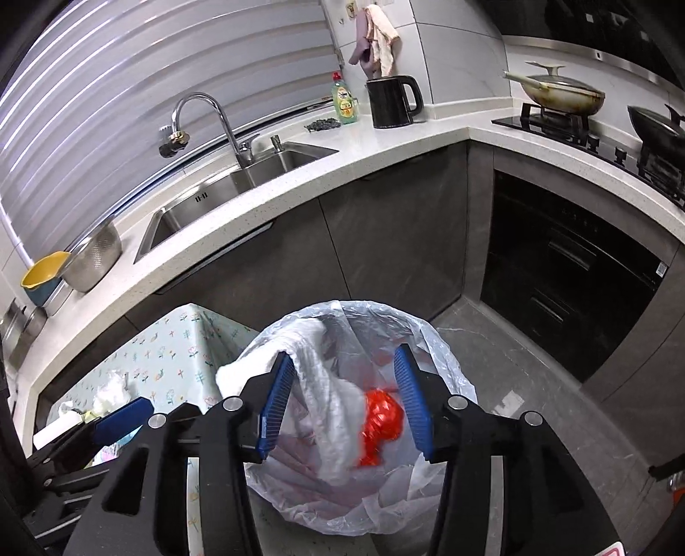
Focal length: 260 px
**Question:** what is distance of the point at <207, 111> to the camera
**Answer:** Roughly 29.8 inches

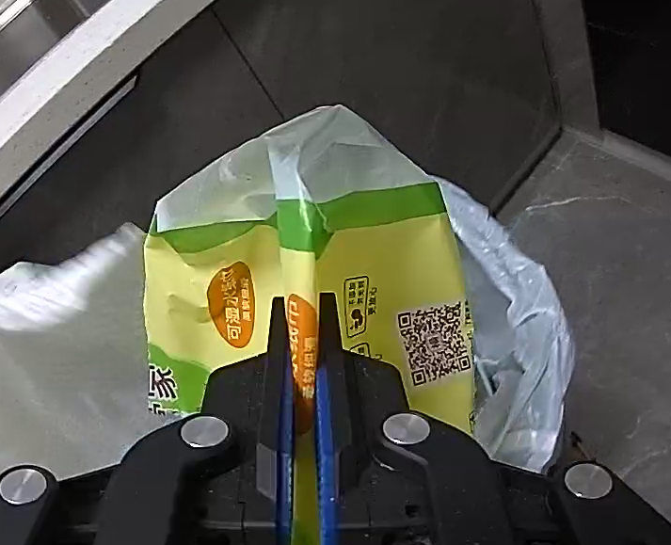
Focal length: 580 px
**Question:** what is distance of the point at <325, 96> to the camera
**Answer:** Roughly 28.9 inches

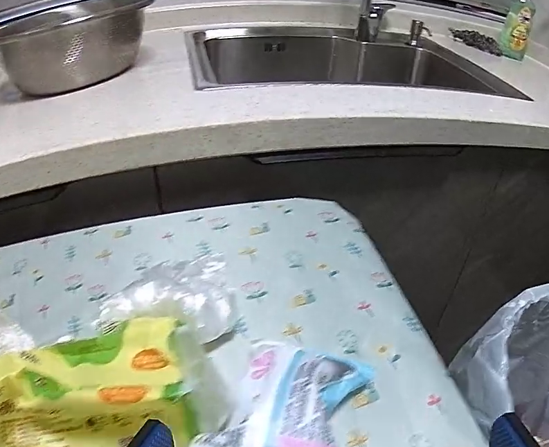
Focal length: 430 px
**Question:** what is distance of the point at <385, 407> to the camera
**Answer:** Roughly 10.3 inches

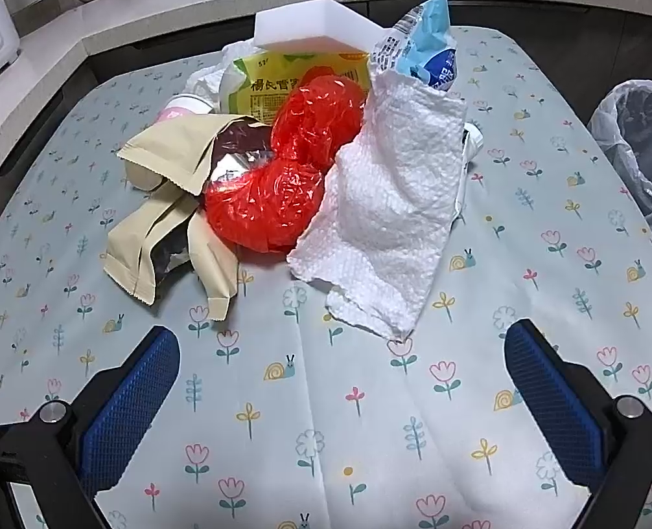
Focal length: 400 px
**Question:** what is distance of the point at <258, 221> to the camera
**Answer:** Roughly 10.0 inches

